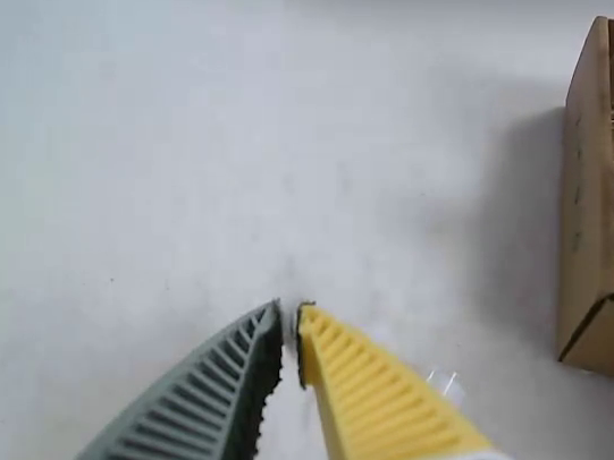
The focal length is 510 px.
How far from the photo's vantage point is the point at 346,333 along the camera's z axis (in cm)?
12.0

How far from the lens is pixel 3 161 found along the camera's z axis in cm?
32.7

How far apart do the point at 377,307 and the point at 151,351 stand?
107 millimetres

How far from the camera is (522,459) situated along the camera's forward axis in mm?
195

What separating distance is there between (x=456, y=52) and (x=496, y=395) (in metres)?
0.24

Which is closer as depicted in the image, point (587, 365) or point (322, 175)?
point (587, 365)

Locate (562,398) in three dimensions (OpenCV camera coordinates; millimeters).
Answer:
(105, 69, 210)

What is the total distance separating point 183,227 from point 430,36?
22.2 cm

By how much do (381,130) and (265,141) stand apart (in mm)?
73

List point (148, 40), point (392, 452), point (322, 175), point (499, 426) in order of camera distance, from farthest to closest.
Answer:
point (148, 40)
point (322, 175)
point (499, 426)
point (392, 452)

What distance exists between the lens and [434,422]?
9.0cm

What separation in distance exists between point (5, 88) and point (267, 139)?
0.20m

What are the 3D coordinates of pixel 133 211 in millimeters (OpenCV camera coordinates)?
(-99, -11, 295)

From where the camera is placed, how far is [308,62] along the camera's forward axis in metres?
0.36

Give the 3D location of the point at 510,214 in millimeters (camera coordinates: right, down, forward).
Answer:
(106, -8, 267)

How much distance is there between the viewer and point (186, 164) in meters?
0.31

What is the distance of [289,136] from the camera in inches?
12.55

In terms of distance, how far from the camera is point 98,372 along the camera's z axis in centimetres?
23.7

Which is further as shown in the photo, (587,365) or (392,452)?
(587,365)

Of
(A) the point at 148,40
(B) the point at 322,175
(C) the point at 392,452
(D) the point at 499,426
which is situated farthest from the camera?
(A) the point at 148,40

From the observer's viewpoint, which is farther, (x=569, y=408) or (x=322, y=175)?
(x=322, y=175)

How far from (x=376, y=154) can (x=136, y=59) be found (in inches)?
7.80

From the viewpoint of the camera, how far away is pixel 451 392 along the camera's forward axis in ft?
0.71
